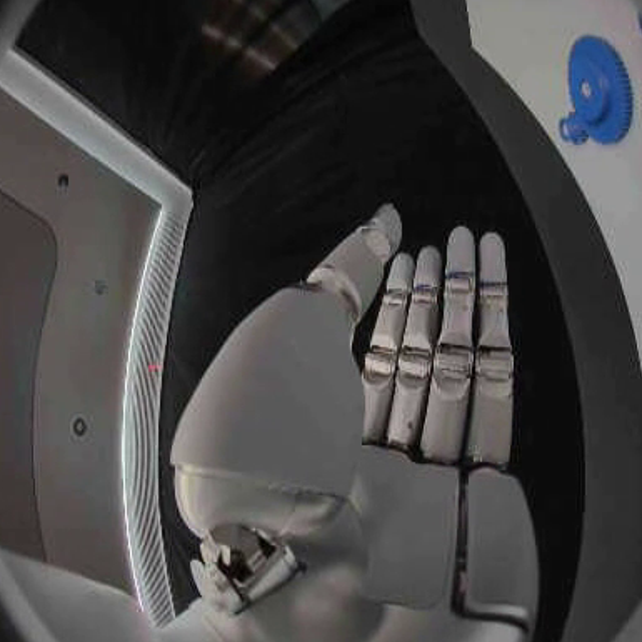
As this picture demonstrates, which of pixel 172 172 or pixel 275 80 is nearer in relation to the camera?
pixel 275 80

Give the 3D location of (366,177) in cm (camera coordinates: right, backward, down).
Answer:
(13.0, -60.9, -34.2)

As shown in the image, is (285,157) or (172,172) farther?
(172,172)

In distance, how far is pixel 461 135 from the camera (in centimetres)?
43.9

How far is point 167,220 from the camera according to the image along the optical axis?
1.42 m

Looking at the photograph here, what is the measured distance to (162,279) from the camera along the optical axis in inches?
55.11

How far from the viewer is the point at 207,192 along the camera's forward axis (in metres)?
1.37

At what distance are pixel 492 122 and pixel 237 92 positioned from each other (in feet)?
3.91

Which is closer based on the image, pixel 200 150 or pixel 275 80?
pixel 275 80

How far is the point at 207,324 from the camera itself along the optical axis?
1.07 m

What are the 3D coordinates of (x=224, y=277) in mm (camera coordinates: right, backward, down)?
(-467, -1026, -163)

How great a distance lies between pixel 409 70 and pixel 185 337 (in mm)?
1515

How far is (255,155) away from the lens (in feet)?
3.36

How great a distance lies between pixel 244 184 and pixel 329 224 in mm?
646

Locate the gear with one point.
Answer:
(597, 85)

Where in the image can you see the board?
[636, 245]

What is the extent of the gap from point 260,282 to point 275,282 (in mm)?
87

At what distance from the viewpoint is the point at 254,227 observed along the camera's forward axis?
3.035ft

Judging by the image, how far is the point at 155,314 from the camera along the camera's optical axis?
1.36m
